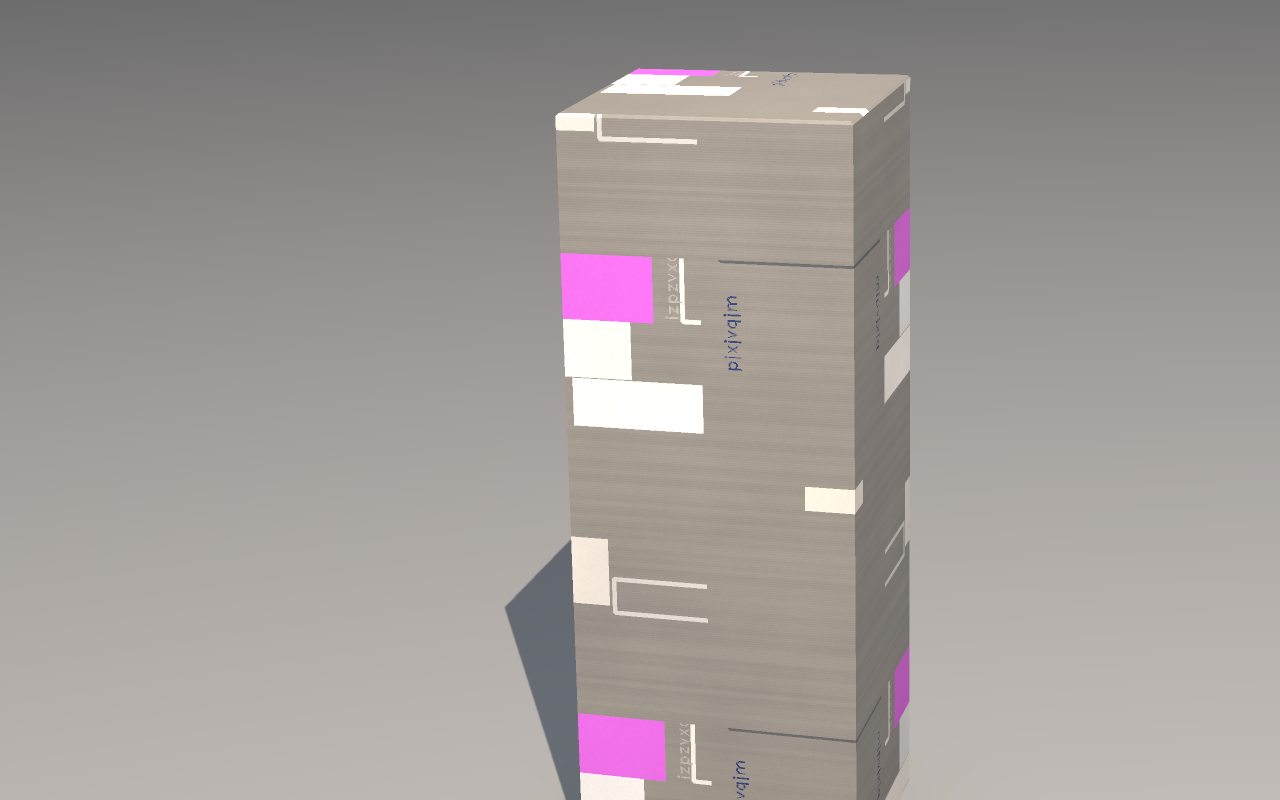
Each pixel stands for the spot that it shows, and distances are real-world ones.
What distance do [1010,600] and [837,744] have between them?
8.81 inches

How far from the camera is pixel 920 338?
48.54 inches

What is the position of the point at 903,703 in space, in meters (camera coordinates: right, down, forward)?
(0.075, 0.087, 0.754)

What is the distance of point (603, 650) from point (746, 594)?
45 mm

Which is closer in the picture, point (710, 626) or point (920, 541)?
point (710, 626)

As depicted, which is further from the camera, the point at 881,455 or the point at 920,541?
the point at 920,541

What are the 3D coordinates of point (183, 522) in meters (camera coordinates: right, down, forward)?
(-0.174, 0.047, 1.009)

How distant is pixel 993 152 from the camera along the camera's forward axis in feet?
5.403

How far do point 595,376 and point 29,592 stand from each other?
33.5cm

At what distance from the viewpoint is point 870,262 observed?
0.676 meters

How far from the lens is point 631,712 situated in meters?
0.711

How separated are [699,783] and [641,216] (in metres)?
0.156

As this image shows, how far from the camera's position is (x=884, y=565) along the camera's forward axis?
2.349ft

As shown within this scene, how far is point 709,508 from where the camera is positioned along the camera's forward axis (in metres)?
0.688

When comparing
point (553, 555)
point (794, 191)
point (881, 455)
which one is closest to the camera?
point (794, 191)

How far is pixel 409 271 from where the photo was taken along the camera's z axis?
1.388 meters

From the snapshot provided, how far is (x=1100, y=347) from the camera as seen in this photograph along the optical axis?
120.9 centimetres

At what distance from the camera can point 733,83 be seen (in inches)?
27.74

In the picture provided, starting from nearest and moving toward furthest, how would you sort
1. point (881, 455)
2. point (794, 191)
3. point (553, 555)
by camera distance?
1. point (794, 191)
2. point (881, 455)
3. point (553, 555)

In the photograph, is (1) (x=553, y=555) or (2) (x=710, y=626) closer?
(2) (x=710, y=626)

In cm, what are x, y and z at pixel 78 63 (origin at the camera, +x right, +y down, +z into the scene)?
(-44.4, -26.6, 208.8)

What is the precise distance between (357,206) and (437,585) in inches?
25.36

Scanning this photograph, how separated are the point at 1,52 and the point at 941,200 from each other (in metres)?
0.957
